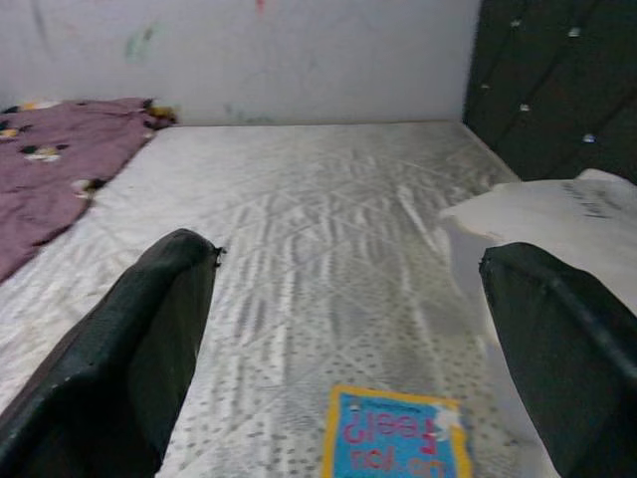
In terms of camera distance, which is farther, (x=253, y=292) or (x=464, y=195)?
(x=464, y=195)

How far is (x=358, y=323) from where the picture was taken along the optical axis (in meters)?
0.66

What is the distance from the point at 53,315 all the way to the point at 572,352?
0.79 meters

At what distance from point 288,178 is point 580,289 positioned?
1.06m

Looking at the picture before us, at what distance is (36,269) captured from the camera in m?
0.79

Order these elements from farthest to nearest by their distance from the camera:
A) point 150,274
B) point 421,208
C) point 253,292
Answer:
point 421,208 > point 253,292 > point 150,274

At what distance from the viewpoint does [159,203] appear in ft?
3.32

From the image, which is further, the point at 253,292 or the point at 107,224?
the point at 107,224

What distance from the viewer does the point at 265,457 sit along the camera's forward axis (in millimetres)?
472

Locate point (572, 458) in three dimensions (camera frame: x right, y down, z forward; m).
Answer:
(0.044, 0.039, 0.071)

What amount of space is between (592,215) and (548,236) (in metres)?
0.09

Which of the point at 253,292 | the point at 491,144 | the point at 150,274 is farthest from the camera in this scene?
the point at 491,144

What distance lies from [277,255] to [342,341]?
25.7cm

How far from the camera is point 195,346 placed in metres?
0.09

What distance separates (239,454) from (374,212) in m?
0.61

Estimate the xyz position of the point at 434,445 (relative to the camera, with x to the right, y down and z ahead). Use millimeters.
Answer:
(136, 252, 482)

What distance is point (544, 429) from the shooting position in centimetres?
7.9

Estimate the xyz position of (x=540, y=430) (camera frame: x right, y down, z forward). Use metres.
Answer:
(0.044, 0.039, 0.081)

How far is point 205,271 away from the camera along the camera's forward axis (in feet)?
0.30

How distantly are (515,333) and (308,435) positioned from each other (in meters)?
0.47

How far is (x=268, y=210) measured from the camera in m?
0.97

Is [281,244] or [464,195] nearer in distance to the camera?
[281,244]

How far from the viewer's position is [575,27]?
2.798 ft
